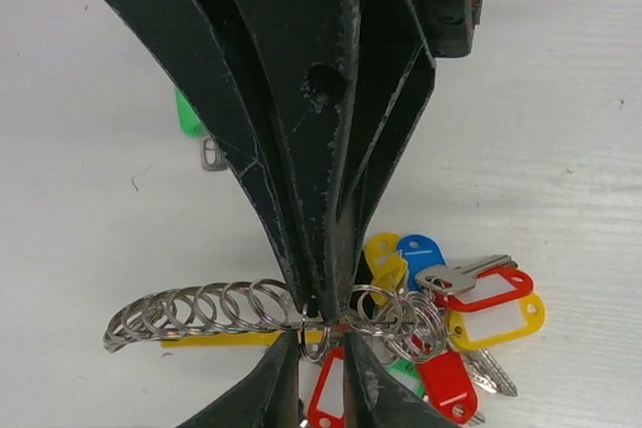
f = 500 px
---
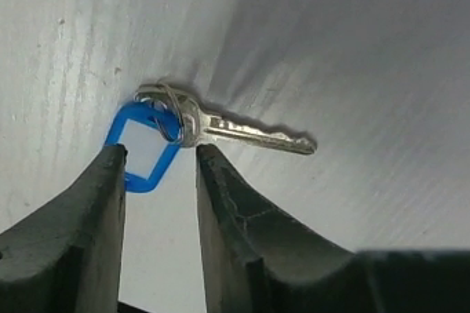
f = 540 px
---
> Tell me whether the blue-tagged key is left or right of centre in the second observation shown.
left
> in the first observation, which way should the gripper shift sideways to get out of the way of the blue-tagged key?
left
